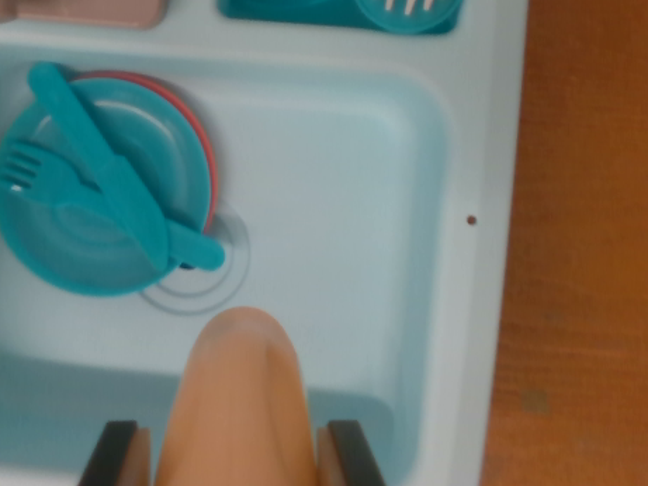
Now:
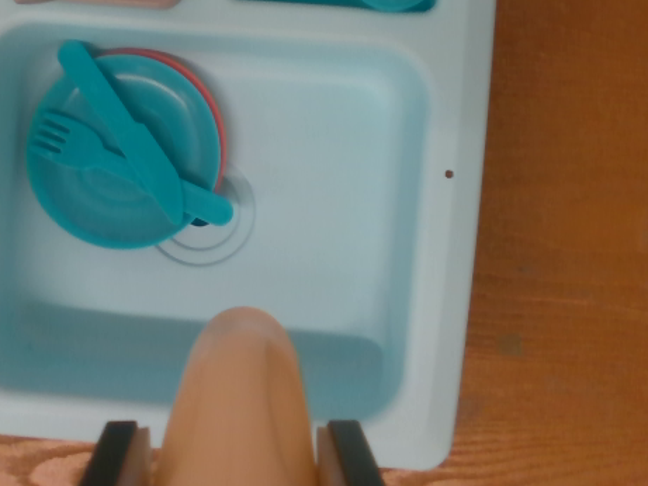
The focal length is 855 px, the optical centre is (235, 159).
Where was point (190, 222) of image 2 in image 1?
[177, 266]
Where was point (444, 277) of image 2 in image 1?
[466, 339]
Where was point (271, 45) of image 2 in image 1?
[268, 70]
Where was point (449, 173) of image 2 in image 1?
[471, 219]
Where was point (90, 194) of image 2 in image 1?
[64, 234]
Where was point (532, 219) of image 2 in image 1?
[560, 262]
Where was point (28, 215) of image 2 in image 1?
out of view
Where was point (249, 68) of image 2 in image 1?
[244, 93]
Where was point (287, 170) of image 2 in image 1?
[286, 208]
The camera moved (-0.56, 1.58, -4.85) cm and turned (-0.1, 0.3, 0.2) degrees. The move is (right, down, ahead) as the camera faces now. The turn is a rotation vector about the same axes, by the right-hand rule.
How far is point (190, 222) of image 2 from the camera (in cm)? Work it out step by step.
Same point in image 1: (177, 266)
Lens distortion: small
Corrected for the turn = (177, 266) rotated by (0.1, -0.3, -0.2) degrees = (173, 265)
Parallax in y = 265 - 222 = 43 px
Pixels from centre = 265 - 159 = 106 px
Depth = (focal length × move down - pixels from centre × move ahead) / parallax = (855 × 1.58 - 106 × (-4.85)) / 43 = (1350.9 - (-514.1)) / 43 = 1865 / 43 = 43.4 cm
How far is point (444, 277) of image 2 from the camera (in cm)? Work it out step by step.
Same point in image 1: (466, 339)
Lens distortion: small
Corrected for the turn = (466, 339) rotated by (0.1, -0.3, -0.2) degrees = (462, 336)
Parallax in y = 336 - 277 = 59 px
Pixels from centre = 336 - 159 = 177 px
Depth = (focal length × move down - pixels from centre × move ahead) / parallax = (855 × 1.58 - 177 × (-4.85)) / 59 = (1350.9 - (-858.45)) / 59 = 2209.35 / 59 = 37.4 cm
